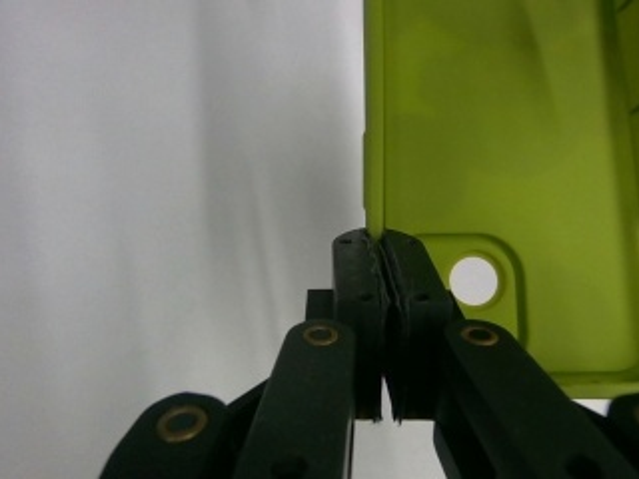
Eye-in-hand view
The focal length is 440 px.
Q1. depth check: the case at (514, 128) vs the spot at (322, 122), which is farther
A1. the spot at (322, 122)

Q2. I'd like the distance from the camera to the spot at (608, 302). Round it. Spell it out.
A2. ten centimetres

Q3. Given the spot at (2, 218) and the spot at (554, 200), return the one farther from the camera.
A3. the spot at (2, 218)

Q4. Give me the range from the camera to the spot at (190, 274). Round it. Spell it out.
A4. seventeen centimetres

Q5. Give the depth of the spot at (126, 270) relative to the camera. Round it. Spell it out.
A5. sixteen centimetres

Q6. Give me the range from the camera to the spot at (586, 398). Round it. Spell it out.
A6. nine centimetres

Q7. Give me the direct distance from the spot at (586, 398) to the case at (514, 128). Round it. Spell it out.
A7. seven centimetres

